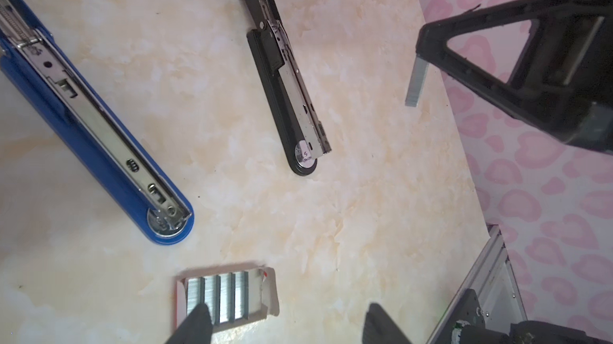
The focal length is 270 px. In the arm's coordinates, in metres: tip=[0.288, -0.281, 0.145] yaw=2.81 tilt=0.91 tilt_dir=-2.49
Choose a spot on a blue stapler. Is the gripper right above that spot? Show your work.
Blue stapler: pixel (35, 64)
Going straight down, the gripper lands at: (176, 278)
Error right in the picture ≈ -0.097 m
Error up in the picture ≈ 0.119 m
Picture right, in the arm's axes = (cos(yaw), sin(yaw)) = (cos(2.81), sin(2.81)) = (-0.946, 0.326)
Picture up, in the arm's axes = (-sin(yaw), cos(yaw)) = (-0.326, -0.946)
Move = error right × picture right + error up × picture up = -0.097 × (-0.946, 0.326) + 0.119 × (-0.326, -0.946) = (0.053, -0.144) m
Target = tip + move = (0.288, -0.281) + (0.053, -0.144) = (0.341, -0.425) m
Distance to move = √(0.053² + (-0.144)²) = 0.153 m
Lined up (within 0.02 m)? 0.153 ≥ 0.02, so no
